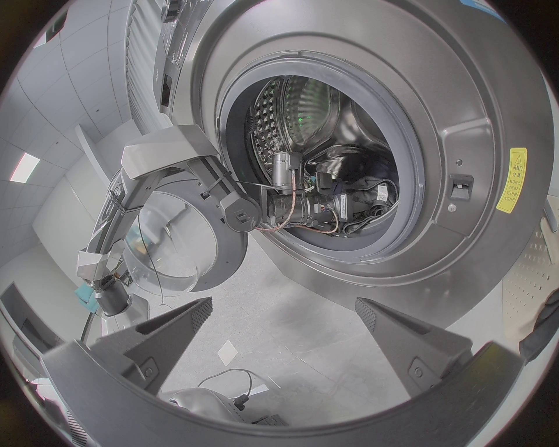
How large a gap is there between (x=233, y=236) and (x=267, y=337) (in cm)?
41.0

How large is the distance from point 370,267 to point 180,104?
469mm

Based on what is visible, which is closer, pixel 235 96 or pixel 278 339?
pixel 235 96

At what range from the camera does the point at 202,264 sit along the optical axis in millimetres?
428

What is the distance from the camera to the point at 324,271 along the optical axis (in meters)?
0.348

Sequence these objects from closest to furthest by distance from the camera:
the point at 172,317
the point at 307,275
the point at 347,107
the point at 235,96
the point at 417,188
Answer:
the point at 172,317 < the point at 417,188 < the point at 235,96 < the point at 347,107 < the point at 307,275

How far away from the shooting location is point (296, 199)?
24.7cm

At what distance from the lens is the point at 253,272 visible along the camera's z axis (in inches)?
31.49

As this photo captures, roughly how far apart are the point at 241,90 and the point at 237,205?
5.85 inches

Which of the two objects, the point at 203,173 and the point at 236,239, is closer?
the point at 203,173

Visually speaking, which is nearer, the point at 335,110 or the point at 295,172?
the point at 295,172

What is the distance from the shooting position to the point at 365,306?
80mm

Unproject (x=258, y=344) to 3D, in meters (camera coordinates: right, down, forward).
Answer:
(-0.081, 0.456, 0.469)

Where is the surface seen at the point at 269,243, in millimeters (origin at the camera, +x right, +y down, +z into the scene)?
(-33, 63, 469)

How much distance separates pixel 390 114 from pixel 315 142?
401 mm

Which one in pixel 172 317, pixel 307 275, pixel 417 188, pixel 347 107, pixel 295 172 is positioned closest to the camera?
pixel 172 317

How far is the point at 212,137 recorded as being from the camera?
25.9 cm

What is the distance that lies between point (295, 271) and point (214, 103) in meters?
0.497

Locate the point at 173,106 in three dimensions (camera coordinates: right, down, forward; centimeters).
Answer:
(-23.2, -25.6, 23.4)

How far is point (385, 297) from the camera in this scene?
0.818ft

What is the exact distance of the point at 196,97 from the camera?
18.6 centimetres

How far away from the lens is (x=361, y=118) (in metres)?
0.292

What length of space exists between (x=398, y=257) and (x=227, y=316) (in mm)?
733
